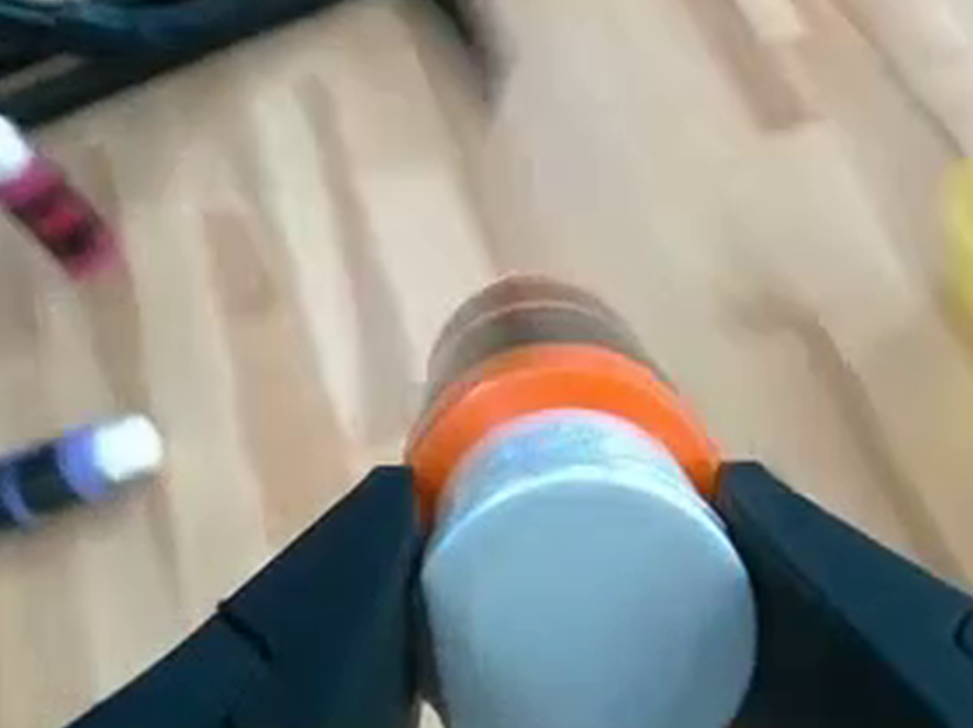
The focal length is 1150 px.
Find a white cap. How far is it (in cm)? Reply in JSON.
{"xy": [589, 600], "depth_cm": 8.5}
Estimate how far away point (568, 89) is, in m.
0.596
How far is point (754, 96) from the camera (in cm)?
56.5
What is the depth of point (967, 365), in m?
0.472
